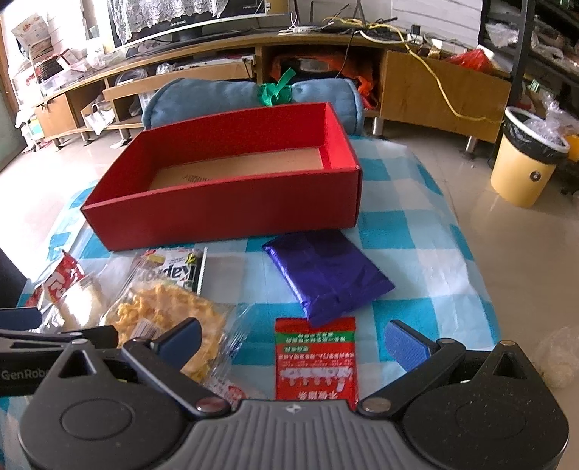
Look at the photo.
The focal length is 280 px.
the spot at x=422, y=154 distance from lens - 919 millimetres
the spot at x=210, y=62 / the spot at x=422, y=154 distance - 811 millimetres
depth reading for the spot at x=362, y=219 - 292 millimetres
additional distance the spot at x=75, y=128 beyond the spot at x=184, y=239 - 862 millimetres
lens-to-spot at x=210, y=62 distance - 806 millimetres
